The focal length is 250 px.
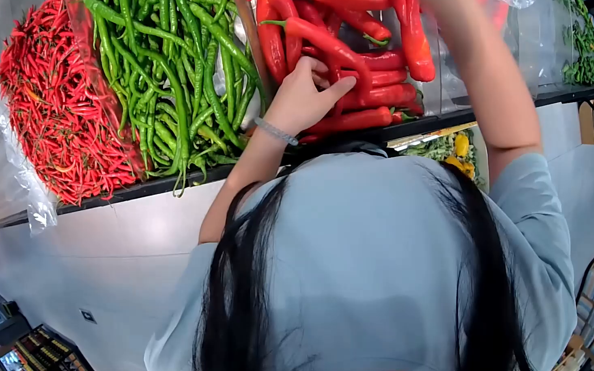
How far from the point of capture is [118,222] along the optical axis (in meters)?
1.524

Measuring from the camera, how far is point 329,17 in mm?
330

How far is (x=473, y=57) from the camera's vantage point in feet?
0.529

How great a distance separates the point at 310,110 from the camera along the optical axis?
11.41 inches

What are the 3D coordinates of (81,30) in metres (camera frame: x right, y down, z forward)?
(-0.410, -0.286, 0.267)

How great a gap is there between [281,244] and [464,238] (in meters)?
0.145

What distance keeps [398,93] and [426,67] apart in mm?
70

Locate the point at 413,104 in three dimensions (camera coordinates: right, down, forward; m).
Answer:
(0.221, -0.148, 0.416)

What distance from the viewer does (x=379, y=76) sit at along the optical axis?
355 millimetres

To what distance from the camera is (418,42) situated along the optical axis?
304 mm

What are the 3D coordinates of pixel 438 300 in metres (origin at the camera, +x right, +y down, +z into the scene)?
(0.096, 0.080, 0.138)

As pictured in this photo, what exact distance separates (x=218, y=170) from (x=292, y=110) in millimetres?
209

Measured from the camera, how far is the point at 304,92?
0.290 metres

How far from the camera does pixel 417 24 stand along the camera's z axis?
0.288 m

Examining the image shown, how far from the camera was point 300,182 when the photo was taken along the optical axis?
240 millimetres
